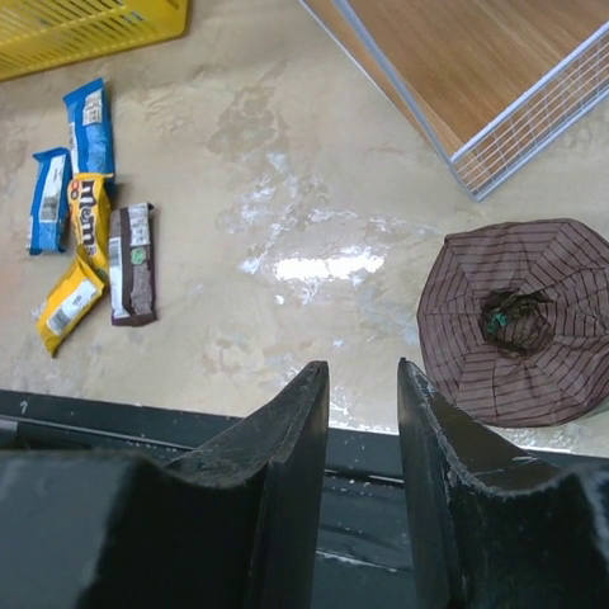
the brown-and-purple packet at (131, 248) size along longest axis	0.122 m
the small yellow candy bag at (80, 288) to the brown-and-purple packet at (131, 248) straight line	0.073 m
